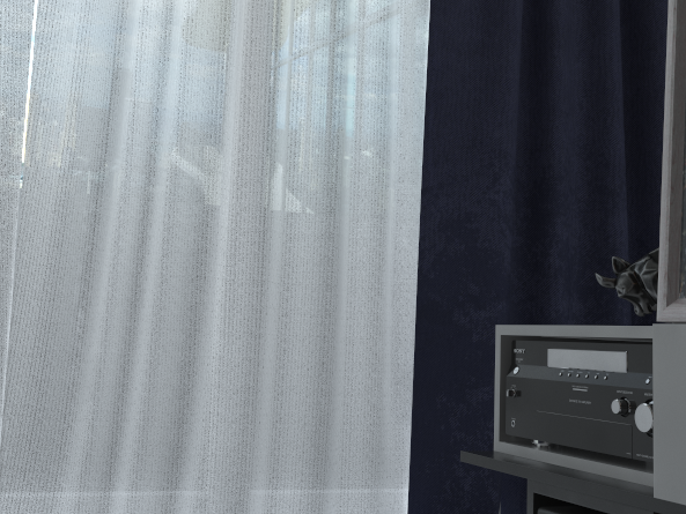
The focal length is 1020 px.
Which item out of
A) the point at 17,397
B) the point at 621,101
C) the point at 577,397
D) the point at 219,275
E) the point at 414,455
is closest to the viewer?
the point at 577,397

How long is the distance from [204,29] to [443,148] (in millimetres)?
625

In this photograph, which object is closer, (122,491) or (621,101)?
(122,491)

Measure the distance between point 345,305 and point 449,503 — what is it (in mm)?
508

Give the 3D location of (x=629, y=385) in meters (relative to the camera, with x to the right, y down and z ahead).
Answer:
(0.35, 0.16, 1.28)

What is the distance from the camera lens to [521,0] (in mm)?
2469

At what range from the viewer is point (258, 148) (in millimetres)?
2243

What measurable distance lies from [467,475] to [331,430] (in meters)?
0.35

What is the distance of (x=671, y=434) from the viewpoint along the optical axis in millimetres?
1117

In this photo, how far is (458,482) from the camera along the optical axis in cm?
237

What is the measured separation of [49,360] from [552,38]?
1.42 m

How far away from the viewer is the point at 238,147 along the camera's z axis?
225 cm

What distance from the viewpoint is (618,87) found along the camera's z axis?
254 centimetres

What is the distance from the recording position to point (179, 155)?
87.0 inches

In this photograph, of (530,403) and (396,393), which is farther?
(396,393)

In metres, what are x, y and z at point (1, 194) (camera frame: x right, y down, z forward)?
(-0.69, -0.13, 2.03)

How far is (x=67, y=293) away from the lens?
2066mm

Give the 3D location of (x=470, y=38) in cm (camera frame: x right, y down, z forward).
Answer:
(31, -53, 246)

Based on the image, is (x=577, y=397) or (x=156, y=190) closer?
(x=577, y=397)

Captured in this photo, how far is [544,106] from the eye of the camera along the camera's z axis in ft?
8.26

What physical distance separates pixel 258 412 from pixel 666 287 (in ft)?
4.01

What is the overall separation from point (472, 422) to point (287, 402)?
434 mm

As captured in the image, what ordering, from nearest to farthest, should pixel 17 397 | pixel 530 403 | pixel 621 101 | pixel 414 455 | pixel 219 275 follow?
pixel 530 403, pixel 17 397, pixel 219 275, pixel 414 455, pixel 621 101
